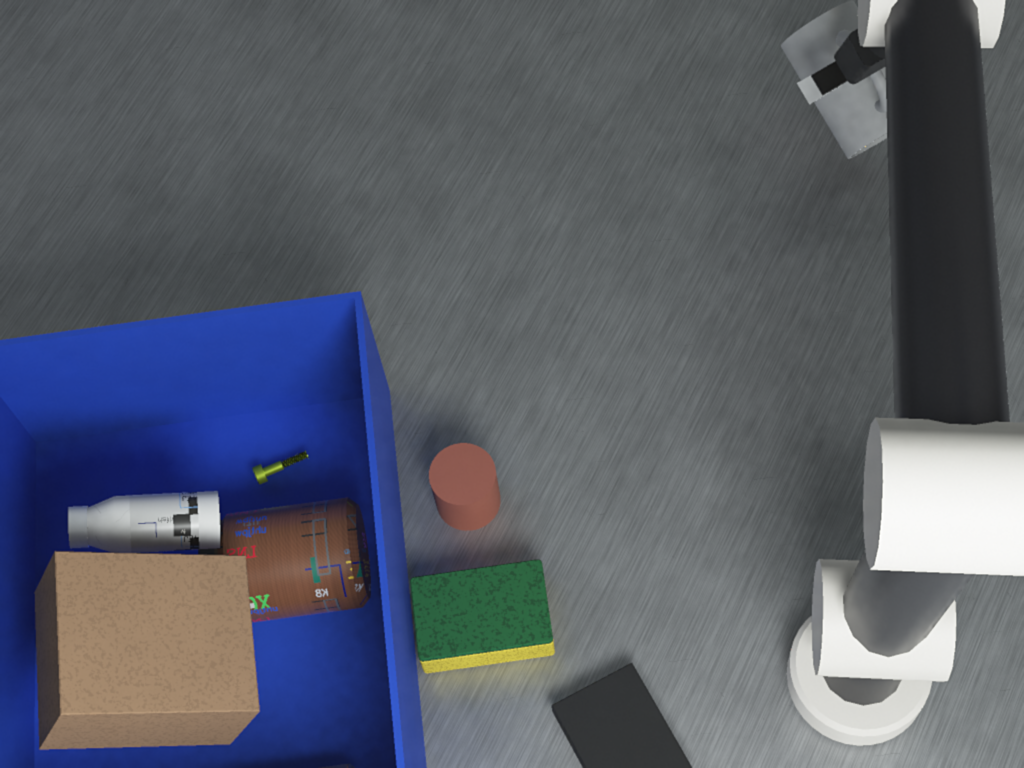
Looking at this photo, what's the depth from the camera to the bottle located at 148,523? Approx. 1.22 m
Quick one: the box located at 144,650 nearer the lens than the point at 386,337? Yes
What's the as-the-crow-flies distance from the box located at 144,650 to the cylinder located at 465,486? Approx. 0.29 m
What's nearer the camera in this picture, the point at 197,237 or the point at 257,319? The point at 257,319
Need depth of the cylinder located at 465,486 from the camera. Approx. 1.30 m
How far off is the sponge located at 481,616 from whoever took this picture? Approx. 1.27 m
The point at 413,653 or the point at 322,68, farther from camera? The point at 322,68
